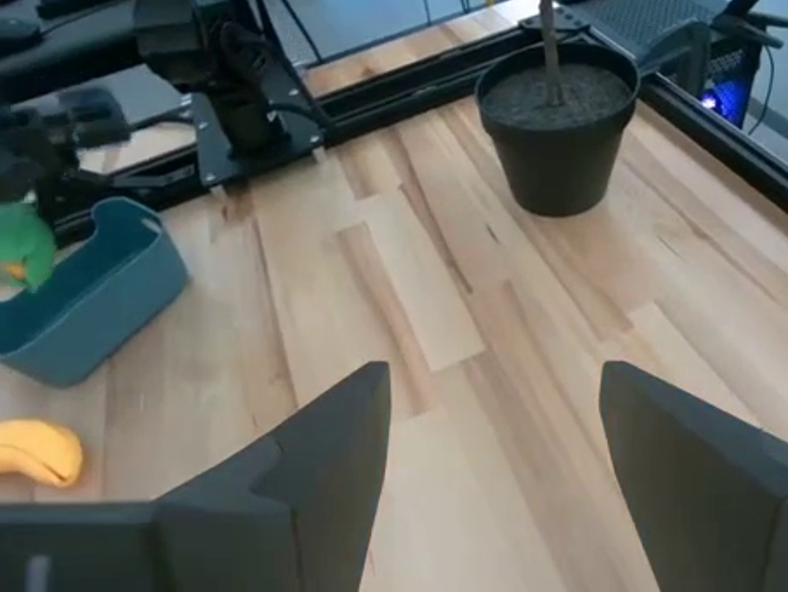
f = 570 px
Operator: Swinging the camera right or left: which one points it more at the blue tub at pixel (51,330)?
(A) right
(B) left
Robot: (B) left
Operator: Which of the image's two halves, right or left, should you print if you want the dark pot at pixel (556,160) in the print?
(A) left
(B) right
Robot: (B) right
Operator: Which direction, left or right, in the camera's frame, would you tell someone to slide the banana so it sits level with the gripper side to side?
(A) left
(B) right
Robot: (B) right
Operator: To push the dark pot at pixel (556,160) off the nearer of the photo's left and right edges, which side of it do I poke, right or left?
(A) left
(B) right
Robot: (A) left
